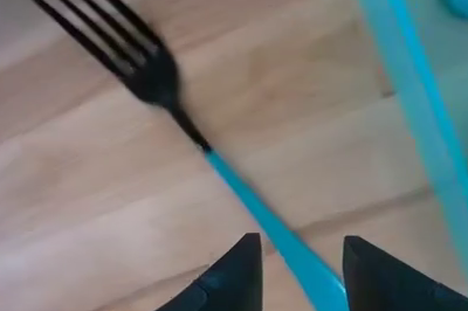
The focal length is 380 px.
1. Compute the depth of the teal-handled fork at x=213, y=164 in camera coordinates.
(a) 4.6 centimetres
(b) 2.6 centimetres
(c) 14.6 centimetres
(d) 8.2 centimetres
c
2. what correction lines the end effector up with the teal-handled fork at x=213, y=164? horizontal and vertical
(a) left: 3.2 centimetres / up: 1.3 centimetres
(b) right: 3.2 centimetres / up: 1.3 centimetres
a
